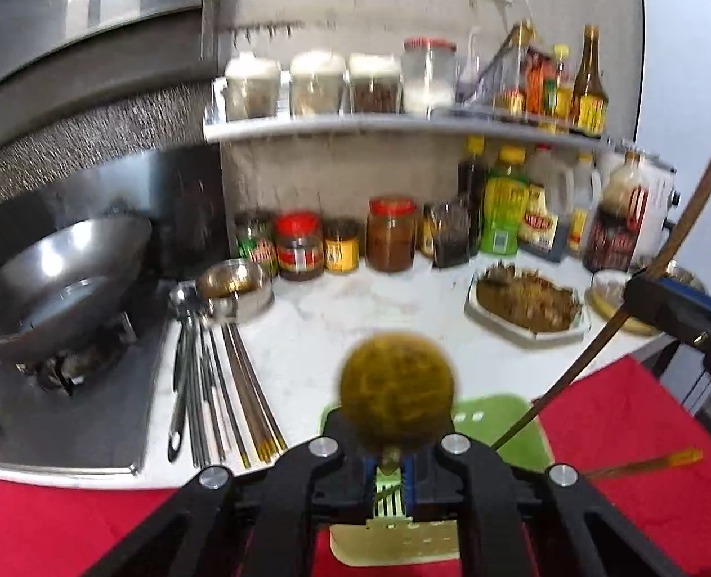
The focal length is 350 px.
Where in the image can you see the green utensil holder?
[502, 423]

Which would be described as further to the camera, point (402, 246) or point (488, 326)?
point (402, 246)

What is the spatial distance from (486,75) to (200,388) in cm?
65.6

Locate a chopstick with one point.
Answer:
[648,461]

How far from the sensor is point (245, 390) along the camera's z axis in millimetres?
401

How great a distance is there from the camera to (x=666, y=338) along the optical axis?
486 mm

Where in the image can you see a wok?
(47, 288)

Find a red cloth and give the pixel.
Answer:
(103, 536)

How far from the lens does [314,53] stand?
405mm

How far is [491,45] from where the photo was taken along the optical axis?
537 mm

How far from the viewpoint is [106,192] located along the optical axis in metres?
0.50

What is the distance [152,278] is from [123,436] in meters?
0.37

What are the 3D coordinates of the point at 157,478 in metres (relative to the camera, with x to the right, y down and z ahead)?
(-0.213, 0.196, 0.282)

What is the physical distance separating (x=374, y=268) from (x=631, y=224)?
1.875ft

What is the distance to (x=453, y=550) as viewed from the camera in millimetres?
216

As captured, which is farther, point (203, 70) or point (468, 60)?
point (468, 60)

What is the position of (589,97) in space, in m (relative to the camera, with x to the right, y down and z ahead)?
(0.474, -0.403, 0.515)

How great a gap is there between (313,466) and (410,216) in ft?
1.89

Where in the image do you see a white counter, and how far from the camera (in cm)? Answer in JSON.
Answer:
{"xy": [328, 327], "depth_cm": 51.9}

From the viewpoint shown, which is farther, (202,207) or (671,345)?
(671,345)

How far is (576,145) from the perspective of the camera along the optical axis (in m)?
0.56

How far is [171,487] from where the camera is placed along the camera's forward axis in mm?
274
